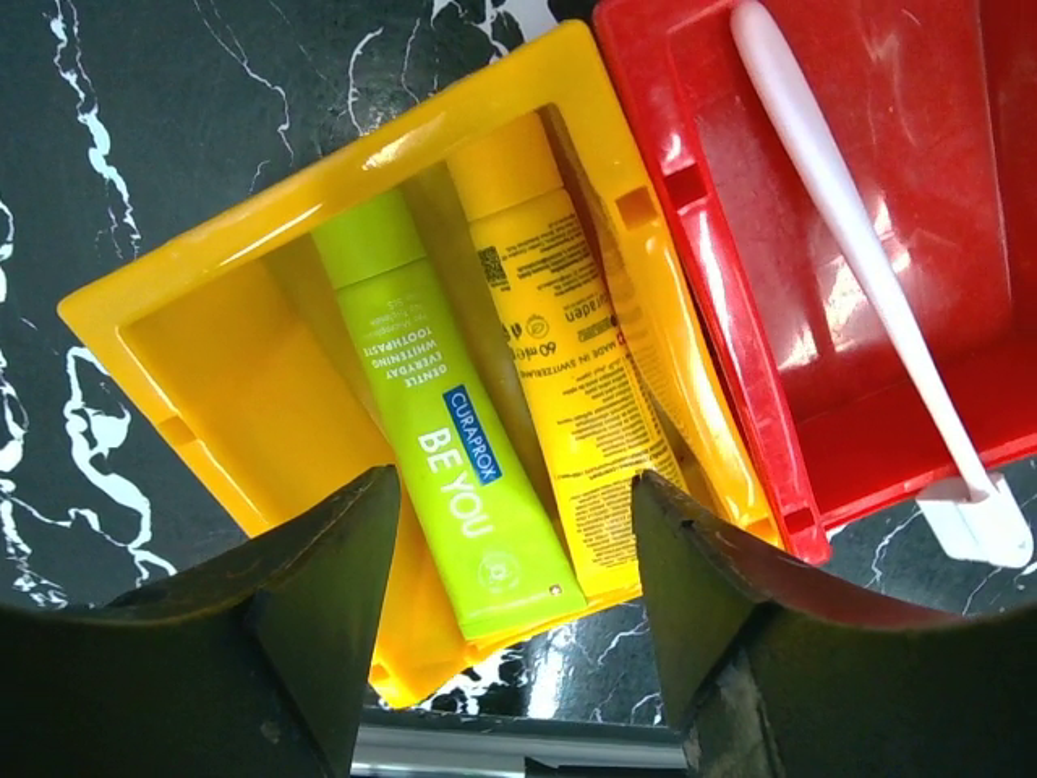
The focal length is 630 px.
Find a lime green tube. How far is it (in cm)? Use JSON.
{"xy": [506, 571], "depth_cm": 20.7}
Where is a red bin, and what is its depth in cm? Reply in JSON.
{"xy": [924, 85], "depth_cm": 18.1}
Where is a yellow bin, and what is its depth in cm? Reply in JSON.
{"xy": [217, 331], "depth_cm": 15.6}
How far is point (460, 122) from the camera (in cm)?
11.4
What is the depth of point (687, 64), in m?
0.18
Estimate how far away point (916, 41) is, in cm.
17.6
